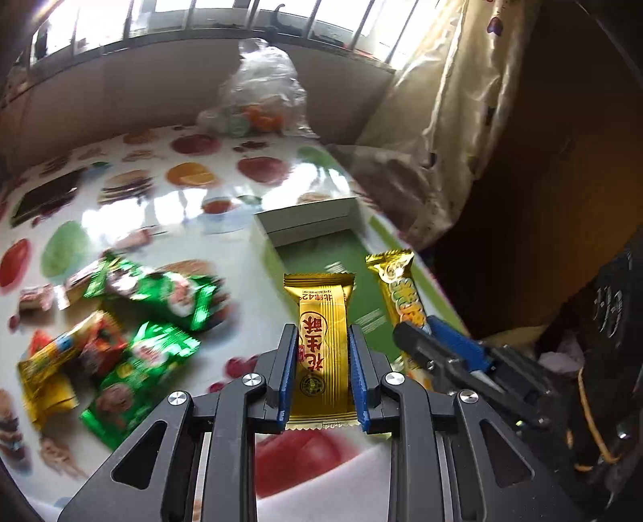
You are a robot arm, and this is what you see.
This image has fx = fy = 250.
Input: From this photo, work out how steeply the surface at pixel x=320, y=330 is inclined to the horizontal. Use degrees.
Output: 18 degrees
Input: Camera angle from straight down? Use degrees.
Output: 42 degrees
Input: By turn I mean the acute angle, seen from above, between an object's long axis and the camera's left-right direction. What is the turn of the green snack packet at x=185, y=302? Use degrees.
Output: 1 degree
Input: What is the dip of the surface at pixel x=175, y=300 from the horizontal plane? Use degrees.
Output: 15 degrees
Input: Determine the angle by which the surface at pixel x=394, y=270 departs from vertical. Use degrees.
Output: 53 degrees
